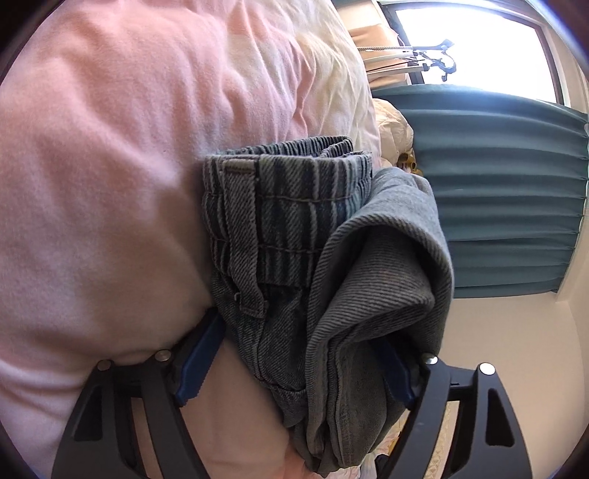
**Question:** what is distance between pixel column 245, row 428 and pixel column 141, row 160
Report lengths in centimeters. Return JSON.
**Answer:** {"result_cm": 14.0}

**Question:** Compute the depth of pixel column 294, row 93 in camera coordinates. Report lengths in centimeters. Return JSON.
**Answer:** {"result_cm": 14.7}

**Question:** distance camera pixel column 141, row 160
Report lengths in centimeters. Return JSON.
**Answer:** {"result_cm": 5.3}

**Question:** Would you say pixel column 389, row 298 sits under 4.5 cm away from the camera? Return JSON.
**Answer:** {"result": false}

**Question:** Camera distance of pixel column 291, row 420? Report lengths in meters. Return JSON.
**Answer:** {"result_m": 0.121}

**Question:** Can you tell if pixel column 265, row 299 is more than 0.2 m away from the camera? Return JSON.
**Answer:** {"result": false}

